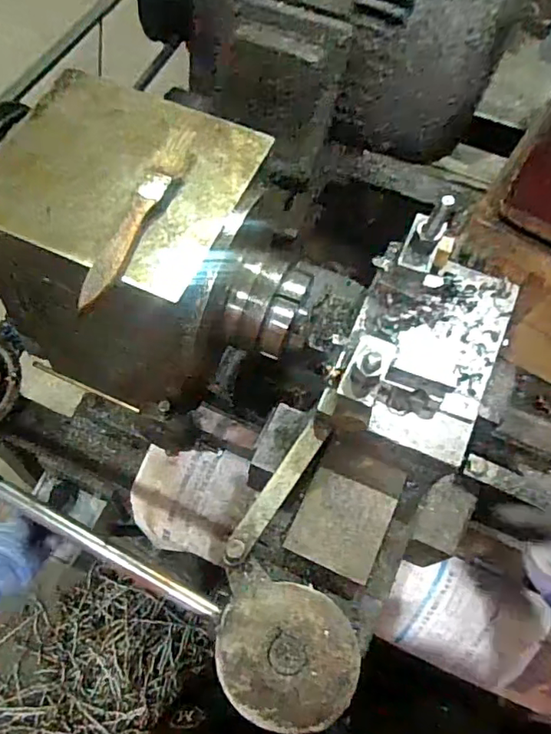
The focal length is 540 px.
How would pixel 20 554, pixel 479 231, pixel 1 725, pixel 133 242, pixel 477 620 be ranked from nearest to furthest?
1. pixel 133 242
2. pixel 20 554
3. pixel 477 620
4. pixel 479 231
5. pixel 1 725

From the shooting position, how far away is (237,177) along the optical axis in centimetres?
39.4

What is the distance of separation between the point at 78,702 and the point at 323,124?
3.725 ft

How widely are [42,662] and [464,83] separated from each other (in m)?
1.22

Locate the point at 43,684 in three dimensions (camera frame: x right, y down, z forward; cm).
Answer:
(-50.7, 69.7, 101.6)

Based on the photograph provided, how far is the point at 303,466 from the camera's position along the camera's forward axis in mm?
423

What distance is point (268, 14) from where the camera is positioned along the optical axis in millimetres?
544

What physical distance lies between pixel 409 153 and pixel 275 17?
0.621 ft

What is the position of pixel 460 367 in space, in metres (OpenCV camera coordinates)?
(0.142, 0.006, 0.462)

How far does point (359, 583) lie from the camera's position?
0.40 metres

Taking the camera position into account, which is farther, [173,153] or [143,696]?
[143,696]

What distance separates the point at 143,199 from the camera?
0.36 m

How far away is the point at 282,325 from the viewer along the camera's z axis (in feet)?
1.34

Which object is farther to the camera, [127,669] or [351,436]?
[127,669]

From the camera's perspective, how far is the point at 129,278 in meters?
0.34

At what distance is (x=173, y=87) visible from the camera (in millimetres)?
901

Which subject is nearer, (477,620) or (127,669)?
(477,620)

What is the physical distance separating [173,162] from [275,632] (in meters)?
0.33

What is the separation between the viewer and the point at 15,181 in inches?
14.45

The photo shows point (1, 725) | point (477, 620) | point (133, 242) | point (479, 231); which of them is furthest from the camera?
point (1, 725)

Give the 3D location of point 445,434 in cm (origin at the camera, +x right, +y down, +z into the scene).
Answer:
(12.4, 5.5, 42.9)

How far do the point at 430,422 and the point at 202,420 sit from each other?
0.19 metres

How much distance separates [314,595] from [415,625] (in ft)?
0.68
